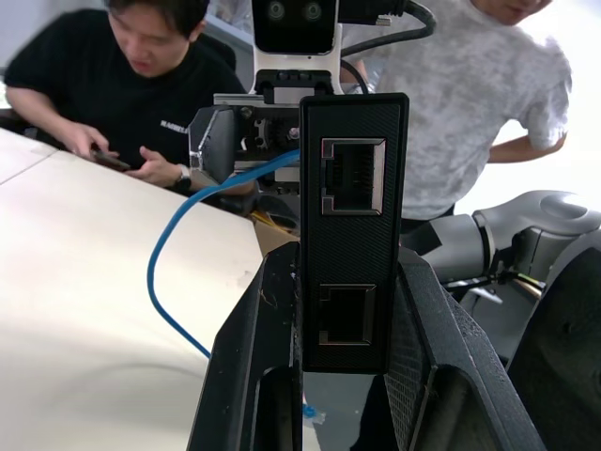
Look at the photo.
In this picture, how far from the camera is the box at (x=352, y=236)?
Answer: ~3.0 in
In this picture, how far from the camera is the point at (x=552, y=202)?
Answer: ~12.5 in
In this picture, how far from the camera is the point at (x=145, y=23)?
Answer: ~29.5 in
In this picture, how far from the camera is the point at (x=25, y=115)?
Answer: ~32.7 in
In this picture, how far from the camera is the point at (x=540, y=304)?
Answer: ~11.4 in
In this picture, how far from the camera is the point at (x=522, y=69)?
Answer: ~35.6 in
